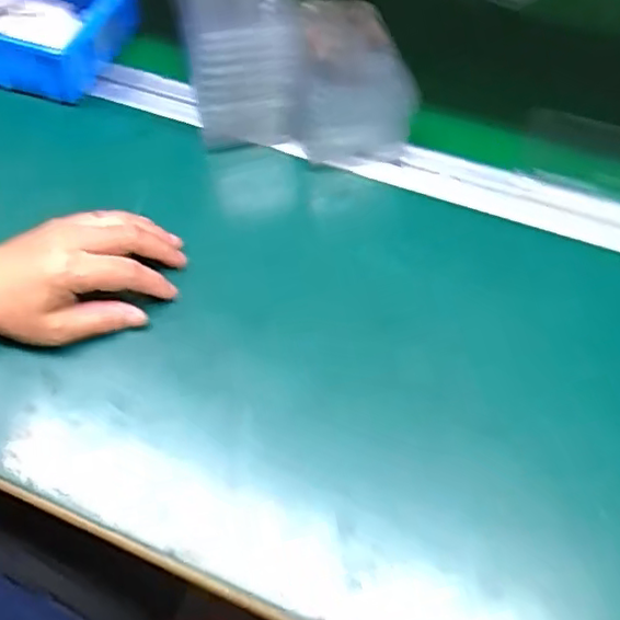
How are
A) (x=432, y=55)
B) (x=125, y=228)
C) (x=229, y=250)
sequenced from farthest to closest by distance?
(x=432, y=55) → (x=229, y=250) → (x=125, y=228)

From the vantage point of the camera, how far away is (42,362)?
0.455 metres

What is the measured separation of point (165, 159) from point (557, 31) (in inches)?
15.70

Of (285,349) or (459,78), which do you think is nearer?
(285,349)

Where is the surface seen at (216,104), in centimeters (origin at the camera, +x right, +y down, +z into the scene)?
(-6.9, -15.2, 48.3)

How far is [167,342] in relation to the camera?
0.469m

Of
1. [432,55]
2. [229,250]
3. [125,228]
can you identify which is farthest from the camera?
[432,55]

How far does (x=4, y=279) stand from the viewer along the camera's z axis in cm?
41.7

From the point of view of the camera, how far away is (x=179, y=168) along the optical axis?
0.530 meters

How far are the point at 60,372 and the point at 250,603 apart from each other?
188 mm

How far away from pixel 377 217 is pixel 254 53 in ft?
0.480

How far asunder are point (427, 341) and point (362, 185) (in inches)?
4.92

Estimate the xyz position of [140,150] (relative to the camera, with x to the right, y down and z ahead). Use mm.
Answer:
(-139, -131, 538)

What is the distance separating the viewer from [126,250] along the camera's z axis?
0.445 m

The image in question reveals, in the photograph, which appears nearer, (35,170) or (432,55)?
(35,170)

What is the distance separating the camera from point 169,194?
0.524 metres

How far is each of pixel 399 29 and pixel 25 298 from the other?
45.6cm

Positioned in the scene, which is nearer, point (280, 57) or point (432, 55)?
point (280, 57)

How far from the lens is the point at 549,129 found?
21.14 inches

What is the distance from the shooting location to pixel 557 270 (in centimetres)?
47.8

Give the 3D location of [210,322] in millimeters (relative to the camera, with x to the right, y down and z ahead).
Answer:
(-69, 7, 475)

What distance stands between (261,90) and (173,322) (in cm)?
17.8

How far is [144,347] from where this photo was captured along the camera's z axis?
1.532 ft
